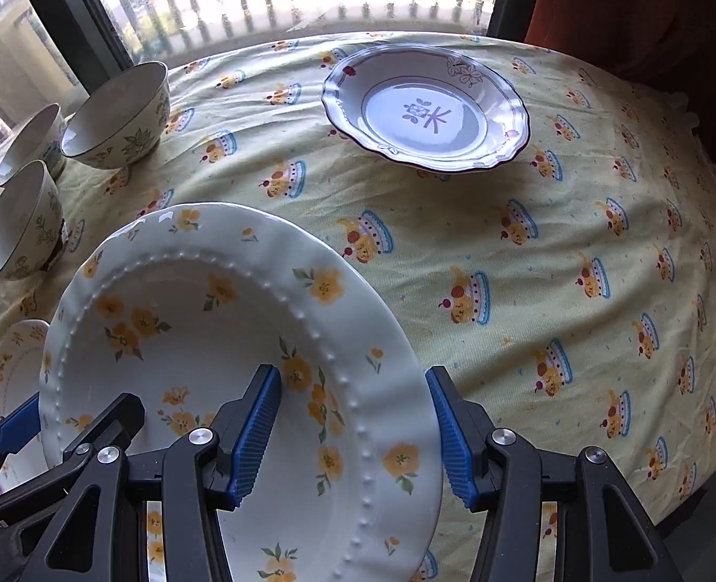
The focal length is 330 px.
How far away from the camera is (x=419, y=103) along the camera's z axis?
10.38 inches

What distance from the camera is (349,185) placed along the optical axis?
240mm

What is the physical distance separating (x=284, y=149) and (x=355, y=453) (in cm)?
24.0

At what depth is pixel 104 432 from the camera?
9.5 cm

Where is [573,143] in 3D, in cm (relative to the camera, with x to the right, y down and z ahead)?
(22.6, -15.3, 26.2)

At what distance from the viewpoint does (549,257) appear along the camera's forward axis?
220mm

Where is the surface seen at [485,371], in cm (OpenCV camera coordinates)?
(8.2, 5.2, 19.4)

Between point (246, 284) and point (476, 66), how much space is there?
0.303 metres

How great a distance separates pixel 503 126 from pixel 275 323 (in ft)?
0.810

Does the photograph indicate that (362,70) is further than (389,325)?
Yes

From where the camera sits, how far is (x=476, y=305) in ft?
0.693

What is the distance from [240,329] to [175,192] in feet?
0.602

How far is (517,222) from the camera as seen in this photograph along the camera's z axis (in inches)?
9.05

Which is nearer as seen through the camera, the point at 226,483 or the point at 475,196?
the point at 226,483

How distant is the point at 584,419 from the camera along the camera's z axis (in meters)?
0.184

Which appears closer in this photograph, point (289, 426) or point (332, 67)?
point (289, 426)

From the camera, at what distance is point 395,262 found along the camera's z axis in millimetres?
220

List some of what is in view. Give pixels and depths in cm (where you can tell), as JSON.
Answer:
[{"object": "yellow tablecloth", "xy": [539, 271], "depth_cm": 21.7}, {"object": "scalloped flowered plate", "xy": [15, 362]}, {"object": "beaded ring", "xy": [184, 329]}]
